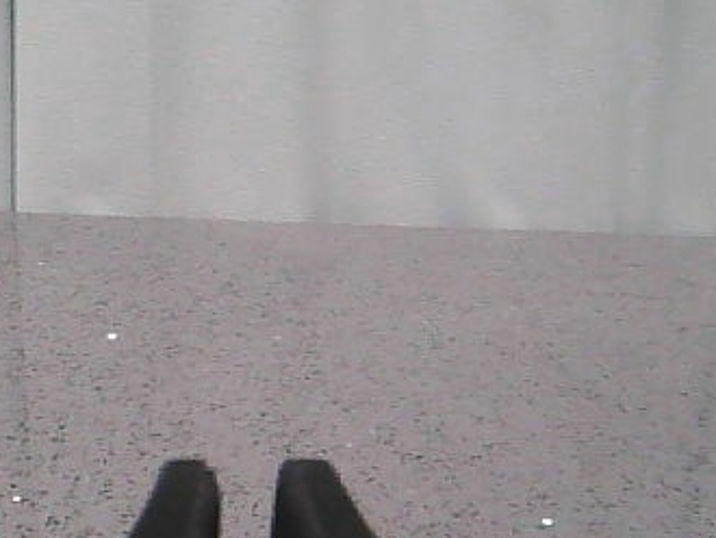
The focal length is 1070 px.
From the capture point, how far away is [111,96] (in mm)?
609

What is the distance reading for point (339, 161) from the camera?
65.7 centimetres

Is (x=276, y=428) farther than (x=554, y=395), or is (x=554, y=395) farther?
(x=554, y=395)

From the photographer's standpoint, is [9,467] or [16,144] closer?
[9,467]

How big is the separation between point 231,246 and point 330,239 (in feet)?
0.193

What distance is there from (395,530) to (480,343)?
0.527ft

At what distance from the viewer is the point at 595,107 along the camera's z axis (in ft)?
2.113

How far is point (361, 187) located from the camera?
2.175 feet

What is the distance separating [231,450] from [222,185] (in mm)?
293

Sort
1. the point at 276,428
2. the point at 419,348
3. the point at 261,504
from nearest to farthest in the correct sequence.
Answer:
the point at 261,504, the point at 276,428, the point at 419,348

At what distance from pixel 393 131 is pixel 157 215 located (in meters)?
0.153

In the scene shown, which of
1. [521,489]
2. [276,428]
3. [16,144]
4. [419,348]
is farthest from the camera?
[16,144]

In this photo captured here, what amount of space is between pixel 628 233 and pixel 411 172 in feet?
0.439

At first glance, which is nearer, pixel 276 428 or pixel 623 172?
pixel 276 428

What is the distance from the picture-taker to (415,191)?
66.2 centimetres

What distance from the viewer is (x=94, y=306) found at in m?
0.490

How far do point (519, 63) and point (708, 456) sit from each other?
30.3 cm

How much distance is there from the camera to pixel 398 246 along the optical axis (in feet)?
2.001

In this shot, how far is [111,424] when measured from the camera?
381mm

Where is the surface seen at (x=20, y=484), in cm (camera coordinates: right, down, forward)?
(-10.8, 6.9, 33.8)

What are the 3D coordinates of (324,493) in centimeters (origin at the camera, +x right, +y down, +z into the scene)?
(-0.3, 2.2, 10.4)

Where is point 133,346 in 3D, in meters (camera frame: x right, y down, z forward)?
(-0.096, 0.033, 0.450)

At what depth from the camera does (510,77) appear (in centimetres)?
63.5
